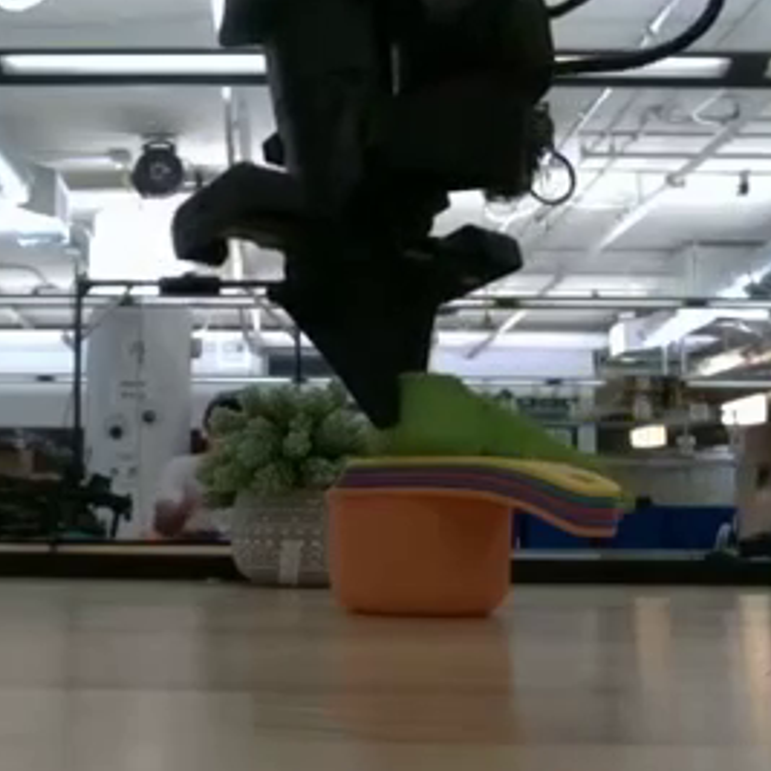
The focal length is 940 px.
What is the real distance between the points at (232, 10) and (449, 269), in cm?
15.6
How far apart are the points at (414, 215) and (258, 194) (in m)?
0.106
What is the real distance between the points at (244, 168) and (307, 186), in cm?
2.7
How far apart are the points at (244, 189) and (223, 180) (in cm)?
1.3
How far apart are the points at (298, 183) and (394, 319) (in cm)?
9.4
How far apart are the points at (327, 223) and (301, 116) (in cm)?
6.3
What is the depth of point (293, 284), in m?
0.403
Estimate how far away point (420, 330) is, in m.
0.418
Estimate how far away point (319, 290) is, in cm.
41.2
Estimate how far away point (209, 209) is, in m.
0.364
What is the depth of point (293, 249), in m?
0.401
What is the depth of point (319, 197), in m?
0.367
